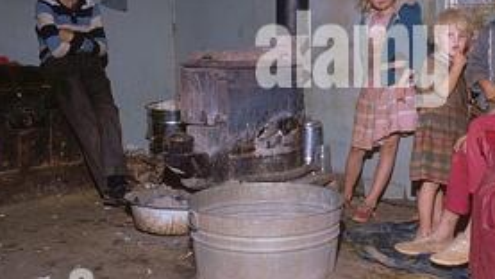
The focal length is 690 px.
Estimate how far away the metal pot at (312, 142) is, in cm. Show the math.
Edge pixels: (313, 119), (313, 165)
Physical size ≈ 35.0 cm
Size in the image = 165 - 119 = 46 px
Depth = focal length × physical size / size in the image = 690 × 35.0 / 46 = 525.0 cm
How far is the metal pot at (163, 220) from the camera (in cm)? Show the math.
Edge pixels: (132, 218), (190, 222)
Physical size ≈ 36.4 cm
Size in the image = √((190 - 132)² + (222 - 218)²) = 58 px
Depth = focal length × physical size / size in the image = 690 × 36.4 / 58 = 433.0 cm
